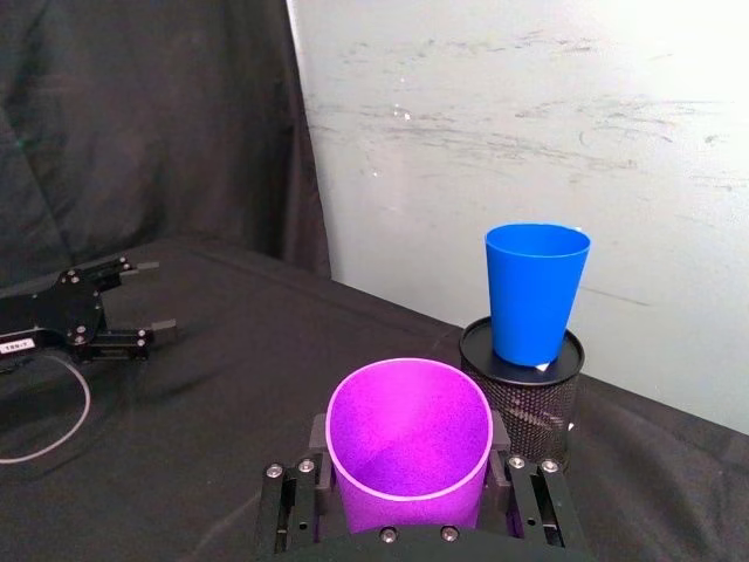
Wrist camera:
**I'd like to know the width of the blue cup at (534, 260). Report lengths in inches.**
Roughly 2.0 in.

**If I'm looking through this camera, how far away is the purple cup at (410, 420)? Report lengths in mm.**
Roughly 170 mm.

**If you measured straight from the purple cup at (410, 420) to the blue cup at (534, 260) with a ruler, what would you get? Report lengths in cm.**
Roughly 13.6 cm.

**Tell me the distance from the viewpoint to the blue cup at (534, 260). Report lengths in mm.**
Roughly 262 mm.

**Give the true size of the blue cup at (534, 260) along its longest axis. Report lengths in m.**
Roughly 0.095 m.

